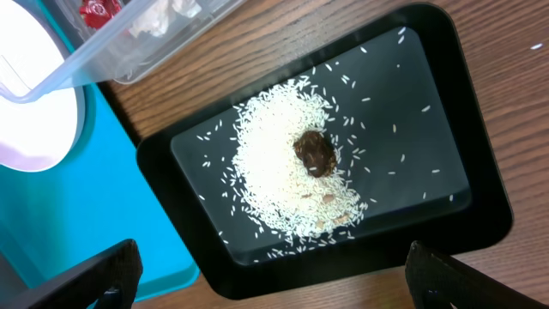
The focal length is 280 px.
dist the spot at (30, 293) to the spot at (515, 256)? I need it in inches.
It comes to 13.0 inches.

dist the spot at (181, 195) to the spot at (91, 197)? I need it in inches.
It comes to 5.4 inches.

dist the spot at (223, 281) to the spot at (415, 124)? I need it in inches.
It comes to 9.5 inches.

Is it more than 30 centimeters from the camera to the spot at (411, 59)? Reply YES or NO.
NO

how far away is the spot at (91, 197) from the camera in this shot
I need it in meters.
It's 0.337 meters away.

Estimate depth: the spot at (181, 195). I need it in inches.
11.3 inches.

